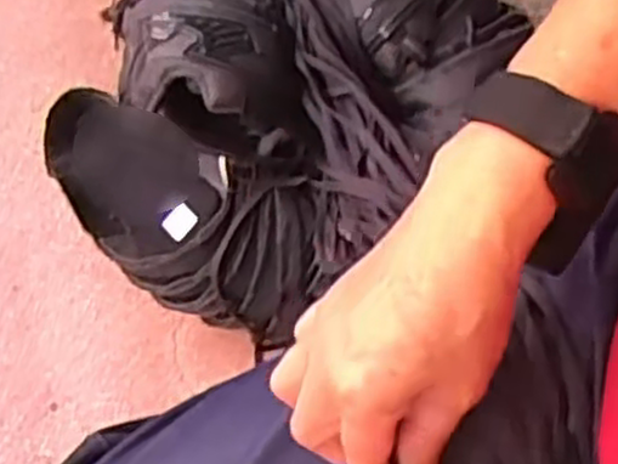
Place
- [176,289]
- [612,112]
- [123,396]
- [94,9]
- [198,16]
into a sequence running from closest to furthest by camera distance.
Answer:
1. [612,112]
2. [198,16]
3. [176,289]
4. [123,396]
5. [94,9]

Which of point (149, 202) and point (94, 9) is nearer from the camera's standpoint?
point (149, 202)

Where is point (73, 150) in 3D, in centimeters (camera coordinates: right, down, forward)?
(-22.6, -7.9, 87.1)

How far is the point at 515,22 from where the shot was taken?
781 mm

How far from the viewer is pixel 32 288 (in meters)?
0.900

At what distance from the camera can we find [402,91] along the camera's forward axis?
76.0 cm

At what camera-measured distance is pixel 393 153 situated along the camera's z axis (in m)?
0.668

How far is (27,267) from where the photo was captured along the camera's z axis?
905mm

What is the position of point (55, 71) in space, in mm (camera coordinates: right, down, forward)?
(-274, -174, 976)

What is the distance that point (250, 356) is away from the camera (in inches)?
34.53

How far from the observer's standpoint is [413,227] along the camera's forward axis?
1.099ft

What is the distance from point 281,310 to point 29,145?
1.165 feet

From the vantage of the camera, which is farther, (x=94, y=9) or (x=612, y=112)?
(x=94, y=9)

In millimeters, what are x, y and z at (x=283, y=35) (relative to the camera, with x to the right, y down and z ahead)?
(-21, -159, 723)

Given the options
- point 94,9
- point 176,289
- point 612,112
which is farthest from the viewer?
point 94,9

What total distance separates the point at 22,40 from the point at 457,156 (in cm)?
77.0

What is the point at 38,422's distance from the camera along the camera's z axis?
858 mm

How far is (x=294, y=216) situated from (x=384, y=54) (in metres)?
0.158

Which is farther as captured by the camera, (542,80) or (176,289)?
(176,289)

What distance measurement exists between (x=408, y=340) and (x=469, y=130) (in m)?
0.082

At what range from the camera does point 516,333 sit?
393mm

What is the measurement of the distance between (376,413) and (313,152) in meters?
0.477

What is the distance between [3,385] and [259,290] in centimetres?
28.9
